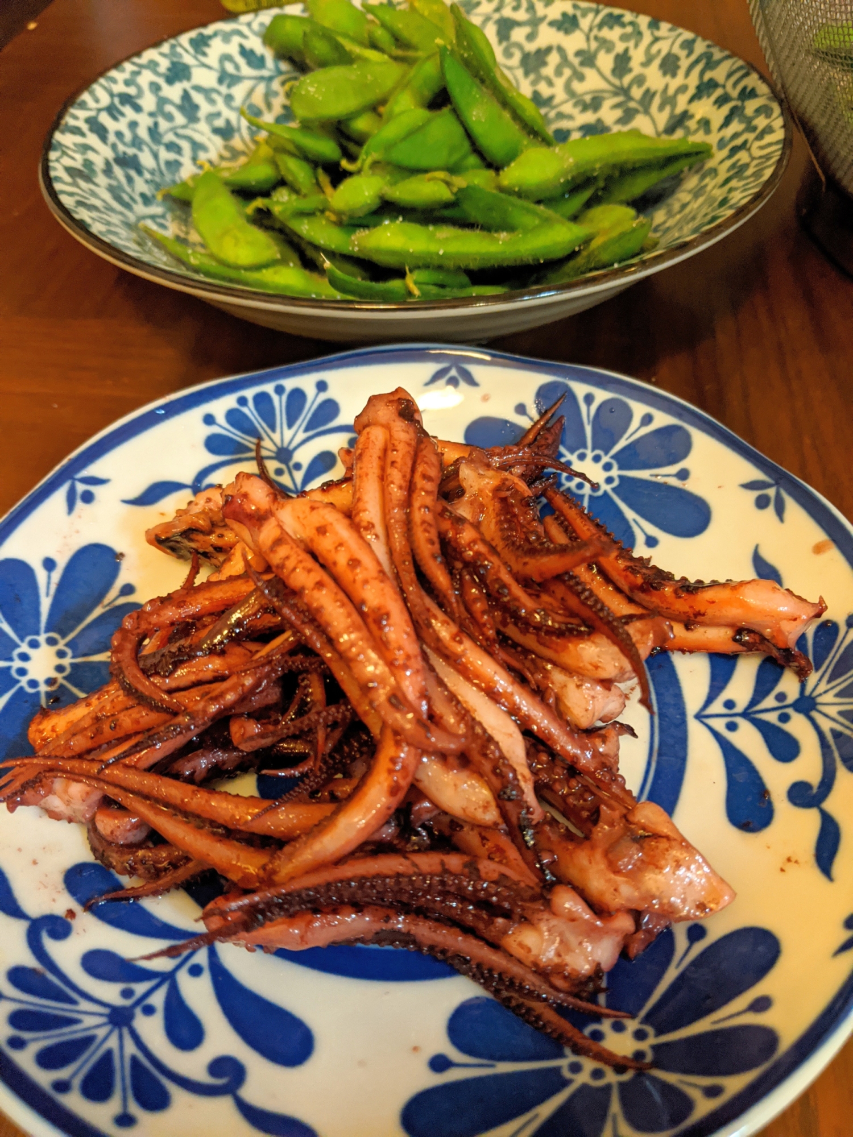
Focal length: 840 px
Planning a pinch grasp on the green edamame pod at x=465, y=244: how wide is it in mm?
about 11 millimetres
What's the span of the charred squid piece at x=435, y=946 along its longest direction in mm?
about 89 millimetres
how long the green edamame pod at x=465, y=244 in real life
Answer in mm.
about 70 millimetres
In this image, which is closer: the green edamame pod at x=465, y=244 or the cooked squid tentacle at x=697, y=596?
the cooked squid tentacle
